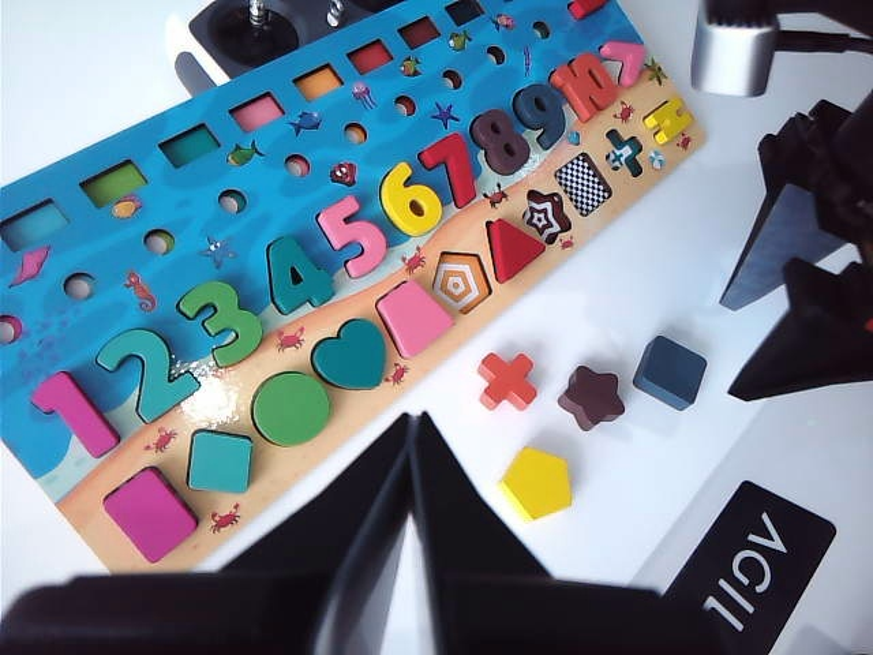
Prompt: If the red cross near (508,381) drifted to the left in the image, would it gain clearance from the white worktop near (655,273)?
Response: yes

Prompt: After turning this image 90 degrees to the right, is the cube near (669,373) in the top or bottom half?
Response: bottom

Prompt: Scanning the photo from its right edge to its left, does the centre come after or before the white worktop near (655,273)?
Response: after

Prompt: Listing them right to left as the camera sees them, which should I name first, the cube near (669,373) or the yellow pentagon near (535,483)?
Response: the cube

